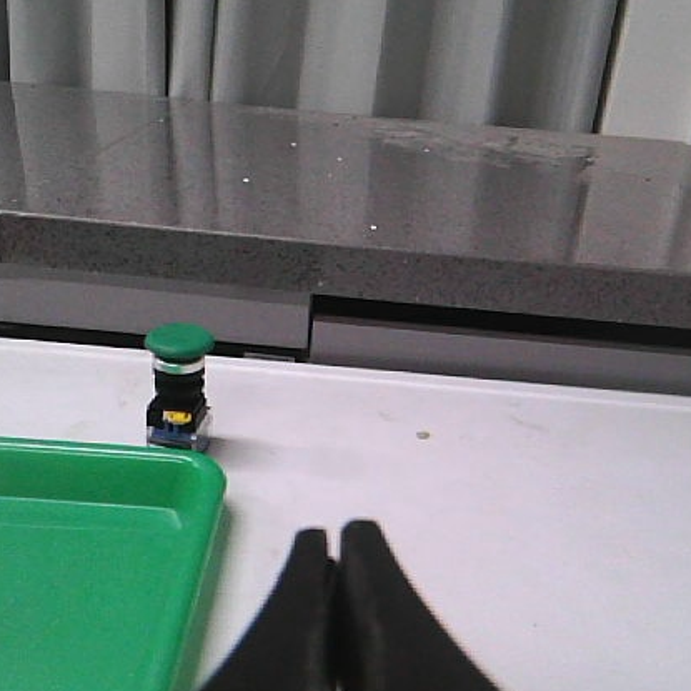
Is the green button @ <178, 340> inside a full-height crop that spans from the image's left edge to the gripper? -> yes
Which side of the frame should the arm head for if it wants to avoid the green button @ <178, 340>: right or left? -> right
